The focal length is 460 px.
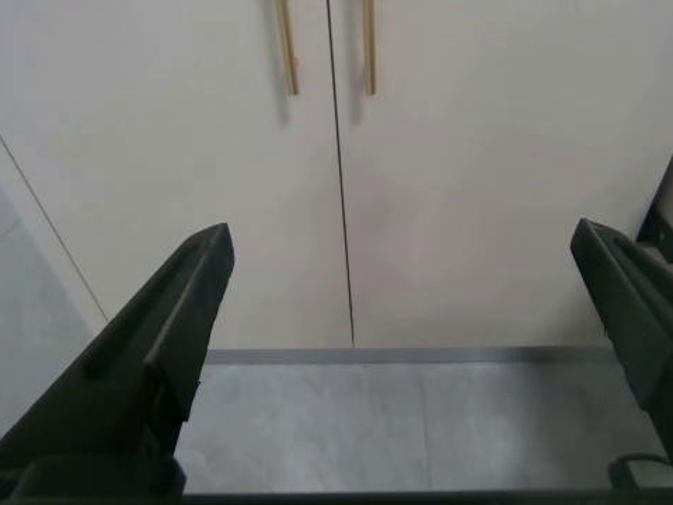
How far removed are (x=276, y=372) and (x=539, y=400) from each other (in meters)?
0.517

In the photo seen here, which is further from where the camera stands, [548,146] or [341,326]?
[341,326]

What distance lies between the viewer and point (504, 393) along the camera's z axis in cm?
84.6

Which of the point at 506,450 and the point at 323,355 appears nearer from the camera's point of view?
the point at 506,450

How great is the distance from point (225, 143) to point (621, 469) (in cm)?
78.8

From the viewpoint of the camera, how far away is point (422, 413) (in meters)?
0.835

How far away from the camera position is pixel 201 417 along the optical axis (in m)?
0.866

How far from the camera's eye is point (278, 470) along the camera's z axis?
77.6 cm

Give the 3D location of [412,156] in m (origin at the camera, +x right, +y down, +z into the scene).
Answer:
(0.095, -0.119, 0.557)

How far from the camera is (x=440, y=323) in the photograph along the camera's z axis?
0.757 meters

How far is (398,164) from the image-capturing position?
56.7cm

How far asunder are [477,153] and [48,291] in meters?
0.655

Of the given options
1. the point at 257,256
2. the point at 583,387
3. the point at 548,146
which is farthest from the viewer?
the point at 583,387

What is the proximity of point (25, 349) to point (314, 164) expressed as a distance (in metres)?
0.491

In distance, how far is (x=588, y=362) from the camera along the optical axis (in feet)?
2.866

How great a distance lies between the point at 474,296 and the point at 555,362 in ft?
1.061

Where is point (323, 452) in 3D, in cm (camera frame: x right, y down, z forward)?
(-2.2, 35.1, 79.5)

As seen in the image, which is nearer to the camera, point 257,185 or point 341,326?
point 257,185

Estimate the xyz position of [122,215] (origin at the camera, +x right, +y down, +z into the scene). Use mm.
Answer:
(-292, -51, 647)

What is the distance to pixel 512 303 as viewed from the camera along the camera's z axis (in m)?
0.714

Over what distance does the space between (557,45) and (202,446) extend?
819 mm

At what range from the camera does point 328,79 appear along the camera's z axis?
0.504 metres

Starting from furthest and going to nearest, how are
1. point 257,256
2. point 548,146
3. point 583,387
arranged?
point 583,387, point 257,256, point 548,146
